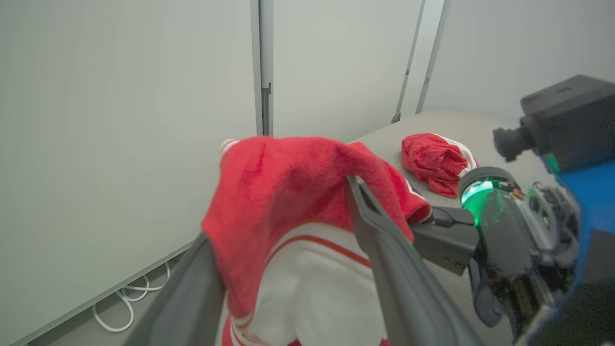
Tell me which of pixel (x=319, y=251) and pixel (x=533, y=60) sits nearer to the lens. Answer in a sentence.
Between pixel (x=533, y=60) and pixel (x=319, y=251), the nearer to the camera turns out to be pixel (x=319, y=251).

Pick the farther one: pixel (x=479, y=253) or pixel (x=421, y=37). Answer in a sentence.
From the camera's viewpoint, the farther of pixel (x=479, y=253) and pixel (x=421, y=37) is pixel (x=421, y=37).

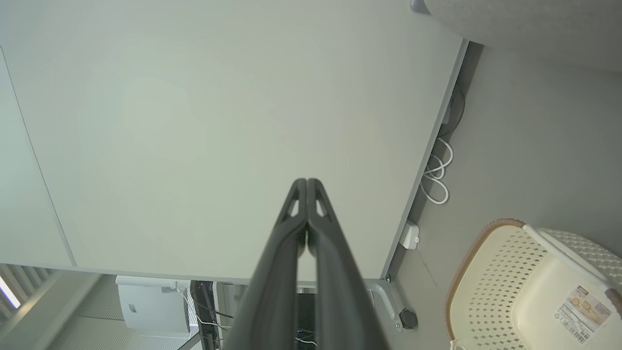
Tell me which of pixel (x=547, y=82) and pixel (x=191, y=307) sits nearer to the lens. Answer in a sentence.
Between pixel (x=191, y=307) and pixel (x=547, y=82), the nearer to the camera turns out to be pixel (x=547, y=82).

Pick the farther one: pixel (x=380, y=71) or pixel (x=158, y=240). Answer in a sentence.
From the camera's viewpoint, the farther of pixel (x=380, y=71) and pixel (x=158, y=240) is pixel (x=158, y=240).

